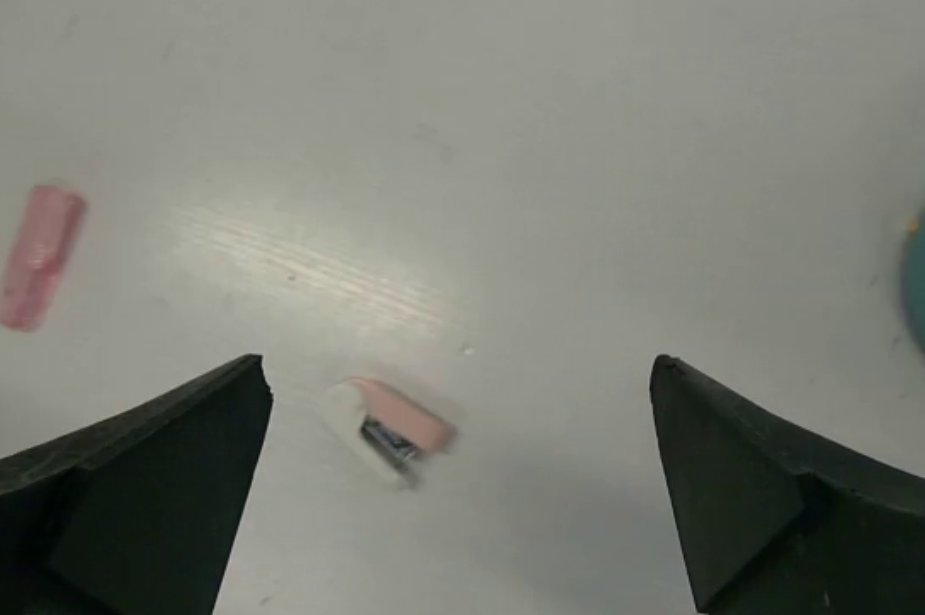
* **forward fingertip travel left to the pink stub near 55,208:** 19.8 cm
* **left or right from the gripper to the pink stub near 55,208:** left
